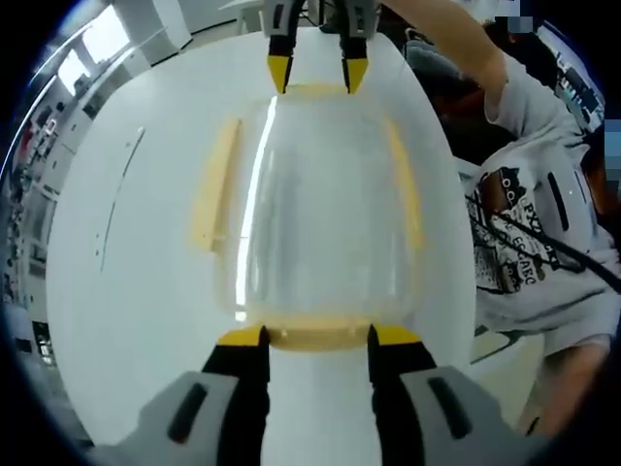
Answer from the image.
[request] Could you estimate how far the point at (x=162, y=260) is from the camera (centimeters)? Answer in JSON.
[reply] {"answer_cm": 20.3}
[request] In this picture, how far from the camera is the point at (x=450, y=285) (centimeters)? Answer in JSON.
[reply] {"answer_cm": 18.8}
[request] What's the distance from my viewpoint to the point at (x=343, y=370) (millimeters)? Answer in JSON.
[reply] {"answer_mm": 169}
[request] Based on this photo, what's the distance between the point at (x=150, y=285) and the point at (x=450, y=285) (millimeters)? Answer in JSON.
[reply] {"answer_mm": 364}
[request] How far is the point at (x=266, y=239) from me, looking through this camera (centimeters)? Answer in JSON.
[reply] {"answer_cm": 20.4}
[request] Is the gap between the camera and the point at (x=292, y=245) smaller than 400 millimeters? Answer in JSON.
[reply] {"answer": true}
